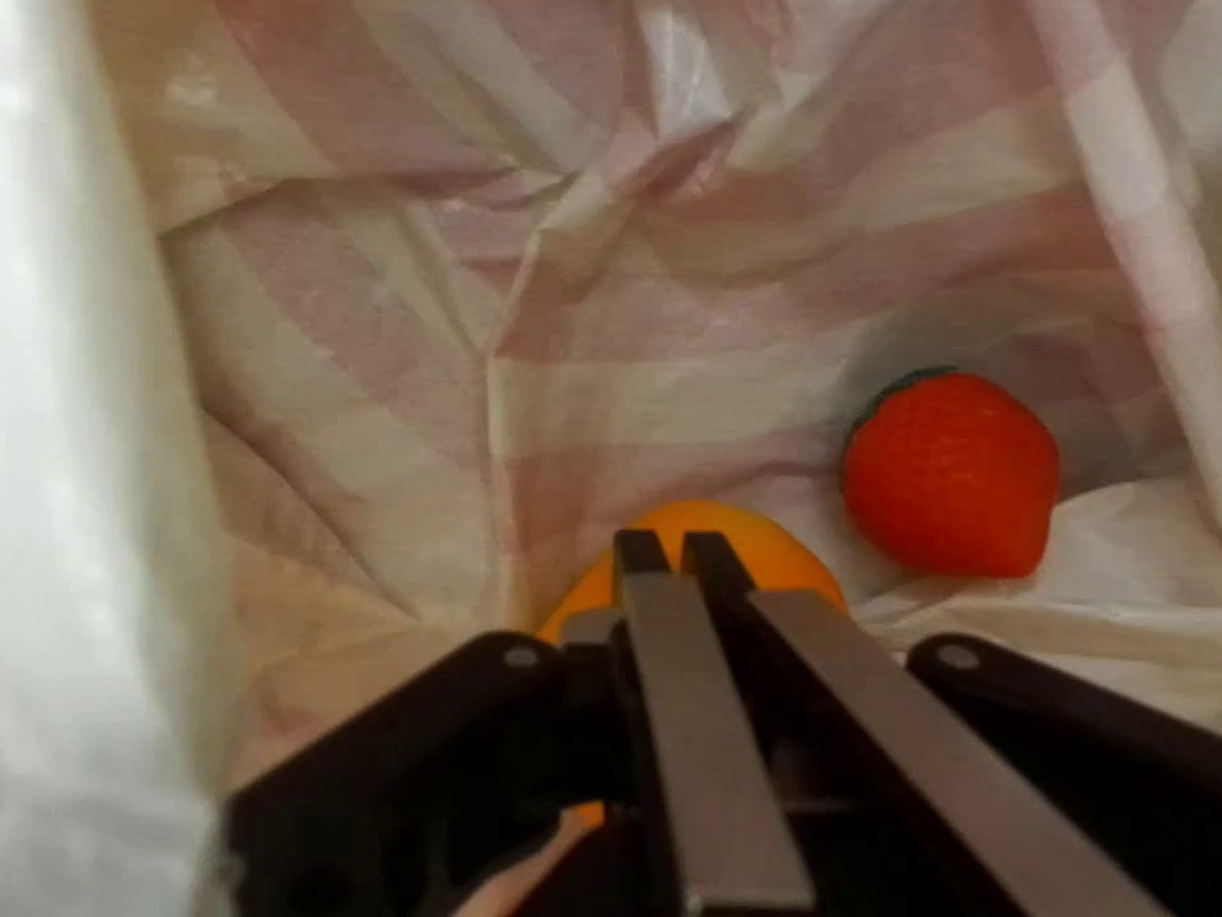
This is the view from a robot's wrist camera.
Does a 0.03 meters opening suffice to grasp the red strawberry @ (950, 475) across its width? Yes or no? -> No
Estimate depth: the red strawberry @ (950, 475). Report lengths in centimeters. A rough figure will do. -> 20 centimeters
